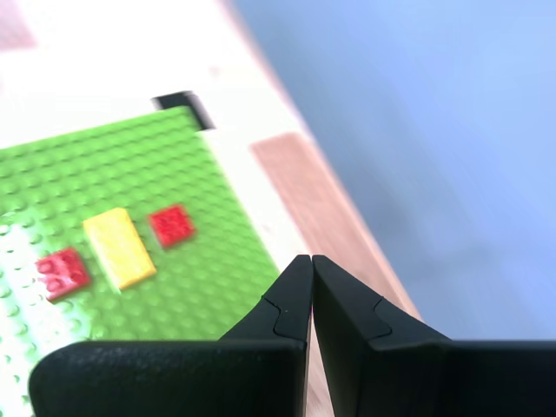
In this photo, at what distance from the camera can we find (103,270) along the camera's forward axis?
302mm

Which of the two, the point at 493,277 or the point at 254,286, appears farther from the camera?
the point at 493,277

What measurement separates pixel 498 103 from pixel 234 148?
0.64 metres

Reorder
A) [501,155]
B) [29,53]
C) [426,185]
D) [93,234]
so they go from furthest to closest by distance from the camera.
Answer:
1. [426,185]
2. [501,155]
3. [29,53]
4. [93,234]

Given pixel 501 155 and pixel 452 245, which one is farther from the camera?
pixel 452 245

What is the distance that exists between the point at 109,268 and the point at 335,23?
95.5 centimetres

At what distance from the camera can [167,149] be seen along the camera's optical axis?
37.2 centimetres

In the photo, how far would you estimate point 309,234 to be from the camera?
1.349ft

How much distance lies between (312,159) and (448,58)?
554 mm

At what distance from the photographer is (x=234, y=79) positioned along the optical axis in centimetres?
44.8

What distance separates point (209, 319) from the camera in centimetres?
32.6

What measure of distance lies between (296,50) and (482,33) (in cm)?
58.7

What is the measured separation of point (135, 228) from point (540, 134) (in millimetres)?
788

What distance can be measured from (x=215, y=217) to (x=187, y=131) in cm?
10.7

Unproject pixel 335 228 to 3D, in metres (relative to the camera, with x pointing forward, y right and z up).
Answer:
(0.430, 0.065, -0.024)

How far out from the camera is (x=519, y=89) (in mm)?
701

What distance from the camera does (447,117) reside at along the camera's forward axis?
2.750 feet

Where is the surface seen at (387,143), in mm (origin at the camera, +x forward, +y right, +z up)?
(1005, 303, 190)

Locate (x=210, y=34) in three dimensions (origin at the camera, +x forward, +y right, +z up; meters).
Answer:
(0.459, -0.098, 0.235)

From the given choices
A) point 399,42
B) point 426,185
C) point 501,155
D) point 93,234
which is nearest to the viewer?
point 93,234

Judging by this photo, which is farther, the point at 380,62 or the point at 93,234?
the point at 380,62

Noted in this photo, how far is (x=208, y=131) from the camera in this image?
40.3cm

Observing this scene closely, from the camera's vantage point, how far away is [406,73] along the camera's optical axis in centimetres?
87.7
